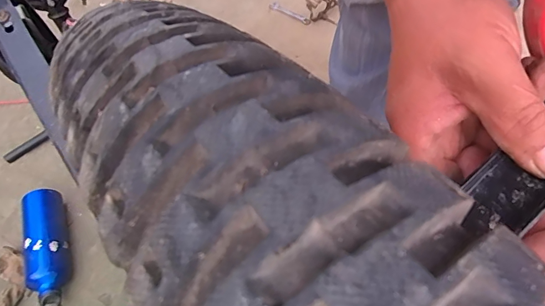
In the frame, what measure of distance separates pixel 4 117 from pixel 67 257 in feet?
1.698

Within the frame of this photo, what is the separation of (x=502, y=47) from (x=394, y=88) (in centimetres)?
5.4

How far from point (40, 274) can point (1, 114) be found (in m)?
0.554

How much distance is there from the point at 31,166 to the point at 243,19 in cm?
68.7

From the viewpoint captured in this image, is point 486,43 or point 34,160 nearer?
point 486,43

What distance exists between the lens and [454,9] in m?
0.184

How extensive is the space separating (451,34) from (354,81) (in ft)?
1.626

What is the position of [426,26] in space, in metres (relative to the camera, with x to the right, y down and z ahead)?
(0.076, -0.062, 0.190)

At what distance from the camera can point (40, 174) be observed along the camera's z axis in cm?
93.6

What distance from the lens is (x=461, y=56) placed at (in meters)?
0.176

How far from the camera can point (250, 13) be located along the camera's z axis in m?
1.216

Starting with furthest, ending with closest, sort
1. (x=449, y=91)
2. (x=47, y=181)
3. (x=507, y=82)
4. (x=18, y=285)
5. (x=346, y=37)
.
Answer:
(x=47, y=181)
(x=18, y=285)
(x=346, y=37)
(x=449, y=91)
(x=507, y=82)

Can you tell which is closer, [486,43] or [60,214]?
[486,43]

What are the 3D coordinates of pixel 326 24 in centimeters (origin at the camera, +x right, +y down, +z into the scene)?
(15.8, -37.2, 113.0)

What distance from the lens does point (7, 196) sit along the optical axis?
35.71 inches

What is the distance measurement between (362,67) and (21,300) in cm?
72.8

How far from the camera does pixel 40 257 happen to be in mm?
747

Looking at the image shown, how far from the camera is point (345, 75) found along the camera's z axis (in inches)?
26.46

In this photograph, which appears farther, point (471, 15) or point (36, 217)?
point (36, 217)

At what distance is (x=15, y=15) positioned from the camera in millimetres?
319

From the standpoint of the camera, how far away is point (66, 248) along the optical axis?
77.6cm

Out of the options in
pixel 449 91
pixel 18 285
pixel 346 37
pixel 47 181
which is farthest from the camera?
pixel 47 181

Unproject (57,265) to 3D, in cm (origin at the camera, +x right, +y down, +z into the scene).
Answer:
(-38.6, 20.3, 75.4)
